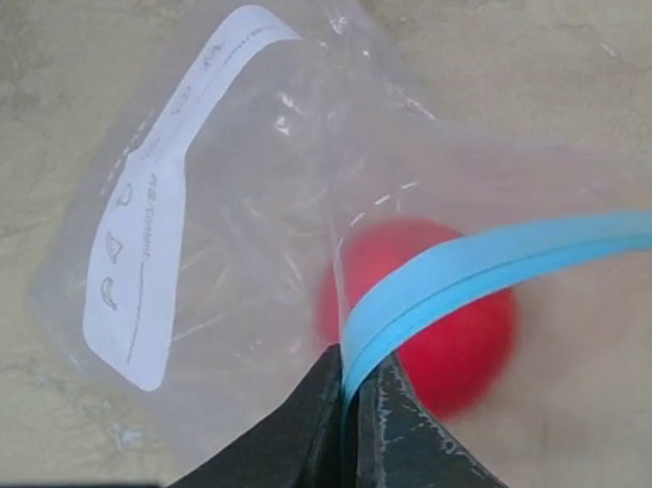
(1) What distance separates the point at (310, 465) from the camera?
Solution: approx. 8.5 cm
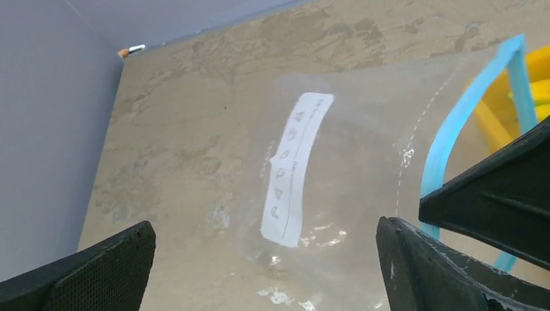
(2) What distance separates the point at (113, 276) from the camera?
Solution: approx. 10.4 cm
